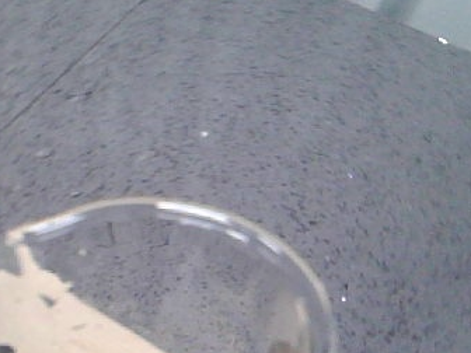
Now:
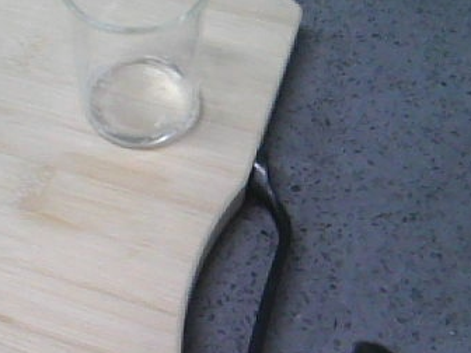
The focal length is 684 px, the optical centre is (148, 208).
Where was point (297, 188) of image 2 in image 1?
out of view
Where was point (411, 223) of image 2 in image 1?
out of view
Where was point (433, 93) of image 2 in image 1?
out of view
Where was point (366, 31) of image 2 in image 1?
out of view
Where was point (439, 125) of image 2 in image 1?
out of view
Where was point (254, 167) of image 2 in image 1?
out of view
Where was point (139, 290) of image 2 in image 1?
out of view
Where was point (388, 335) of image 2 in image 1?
out of view
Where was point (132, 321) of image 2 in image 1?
out of view
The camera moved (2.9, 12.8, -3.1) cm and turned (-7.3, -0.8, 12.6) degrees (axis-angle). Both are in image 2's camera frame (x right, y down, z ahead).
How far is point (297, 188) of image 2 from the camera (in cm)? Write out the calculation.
In image 1: out of view, so can't triangulate
Estimated depth ≈ 26.2 cm
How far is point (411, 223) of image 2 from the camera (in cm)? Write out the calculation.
In image 1: out of view, so can't triangulate
Estimated depth ≈ 25.4 cm
